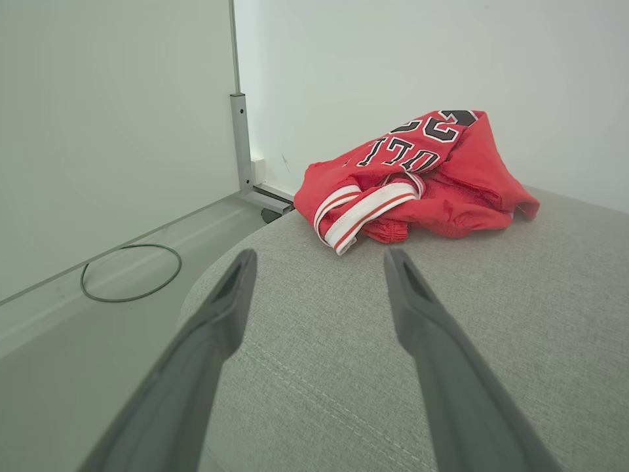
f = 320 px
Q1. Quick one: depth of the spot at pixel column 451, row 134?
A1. About 37.5 centimetres from the camera.

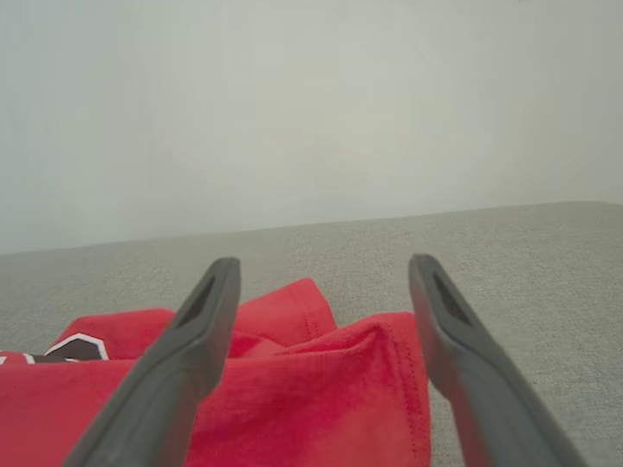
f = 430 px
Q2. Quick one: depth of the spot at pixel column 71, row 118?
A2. About 58.7 centimetres from the camera.

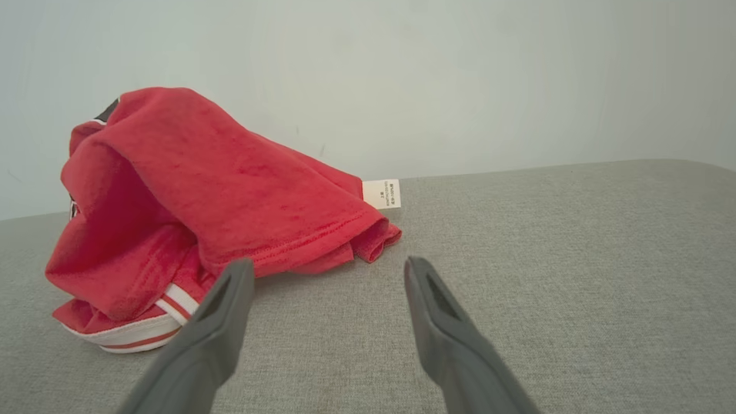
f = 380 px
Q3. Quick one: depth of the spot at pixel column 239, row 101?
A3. About 58.5 centimetres from the camera.

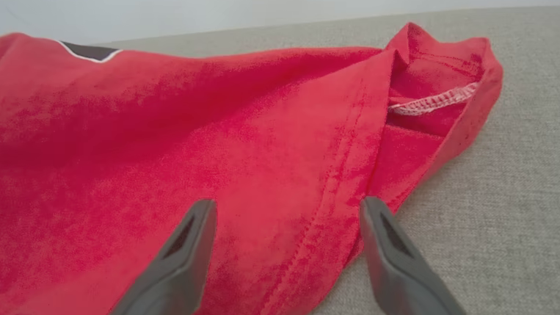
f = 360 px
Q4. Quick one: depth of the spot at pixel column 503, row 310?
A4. About 10.9 centimetres from the camera.

